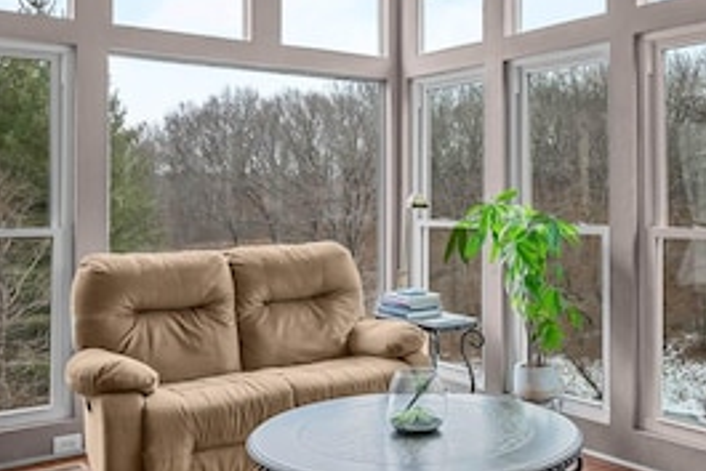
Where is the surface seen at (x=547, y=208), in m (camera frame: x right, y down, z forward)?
(1.07, -0.15, 4.68)

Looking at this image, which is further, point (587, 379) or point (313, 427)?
point (587, 379)

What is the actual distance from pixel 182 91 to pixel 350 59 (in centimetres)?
105

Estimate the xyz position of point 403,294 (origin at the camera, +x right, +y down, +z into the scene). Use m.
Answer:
(0.30, 0.32, 4.92)

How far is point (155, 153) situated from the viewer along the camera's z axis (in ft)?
16.3

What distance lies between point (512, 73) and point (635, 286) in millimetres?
1444

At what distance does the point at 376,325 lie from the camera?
15.4 ft

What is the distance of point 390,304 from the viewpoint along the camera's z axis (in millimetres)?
4886

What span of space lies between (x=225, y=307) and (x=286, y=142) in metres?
1.30

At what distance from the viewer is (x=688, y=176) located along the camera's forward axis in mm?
3883

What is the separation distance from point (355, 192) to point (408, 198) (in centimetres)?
34

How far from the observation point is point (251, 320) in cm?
456

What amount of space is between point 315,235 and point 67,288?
1.45 meters

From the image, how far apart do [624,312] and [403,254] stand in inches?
72.0

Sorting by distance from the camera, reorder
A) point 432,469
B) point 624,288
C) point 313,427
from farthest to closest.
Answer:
point 624,288 → point 313,427 → point 432,469

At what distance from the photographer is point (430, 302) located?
4840 millimetres

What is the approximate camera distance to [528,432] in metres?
2.81

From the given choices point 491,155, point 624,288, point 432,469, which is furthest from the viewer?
point 491,155

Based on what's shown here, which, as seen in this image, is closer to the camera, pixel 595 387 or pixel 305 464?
pixel 305 464

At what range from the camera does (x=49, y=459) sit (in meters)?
4.59

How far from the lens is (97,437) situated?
385 centimetres

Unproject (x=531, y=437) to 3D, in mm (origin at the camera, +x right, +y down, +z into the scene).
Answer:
(572, 639, 2750)

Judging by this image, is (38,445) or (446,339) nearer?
(38,445)
